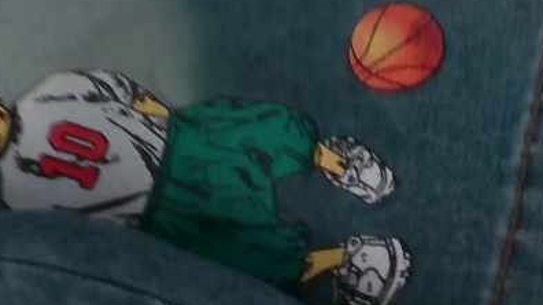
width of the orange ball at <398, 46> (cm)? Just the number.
2.7
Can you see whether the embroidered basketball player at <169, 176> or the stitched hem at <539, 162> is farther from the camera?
embroidered basketball player
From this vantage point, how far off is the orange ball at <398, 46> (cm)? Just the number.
24.5
